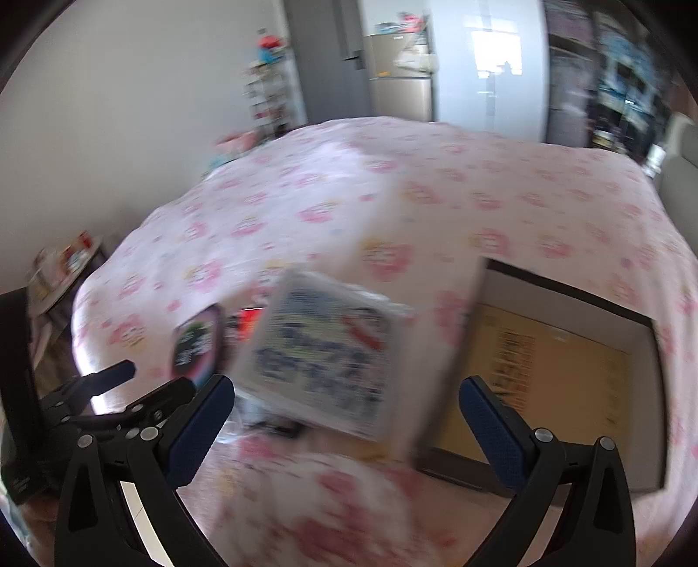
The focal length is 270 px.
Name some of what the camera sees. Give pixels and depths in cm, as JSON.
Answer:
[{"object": "pink flower-printed cloth", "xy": [392, 183], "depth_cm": 56.7}]

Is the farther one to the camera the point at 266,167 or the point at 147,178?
the point at 147,178

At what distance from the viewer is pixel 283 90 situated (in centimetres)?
214.8

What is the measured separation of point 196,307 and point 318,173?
1.490ft

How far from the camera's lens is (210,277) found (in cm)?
46.2

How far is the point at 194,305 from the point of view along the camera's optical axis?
0.42 meters

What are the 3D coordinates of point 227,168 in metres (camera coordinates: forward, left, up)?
(0.897, 0.467, 0.512)

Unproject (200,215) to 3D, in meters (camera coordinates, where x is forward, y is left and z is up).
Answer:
(0.652, 0.411, 0.232)

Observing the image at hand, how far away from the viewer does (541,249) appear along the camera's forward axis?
0.41 meters

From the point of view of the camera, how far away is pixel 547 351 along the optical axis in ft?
0.89

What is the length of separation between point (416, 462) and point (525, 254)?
400 mm

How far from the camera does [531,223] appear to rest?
459 mm

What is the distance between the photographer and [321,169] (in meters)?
0.65

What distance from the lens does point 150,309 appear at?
42.3cm

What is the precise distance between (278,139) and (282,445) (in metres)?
1.16

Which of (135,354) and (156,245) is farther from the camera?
(156,245)

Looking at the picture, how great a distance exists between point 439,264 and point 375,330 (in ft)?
0.54

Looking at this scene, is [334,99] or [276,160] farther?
[334,99]
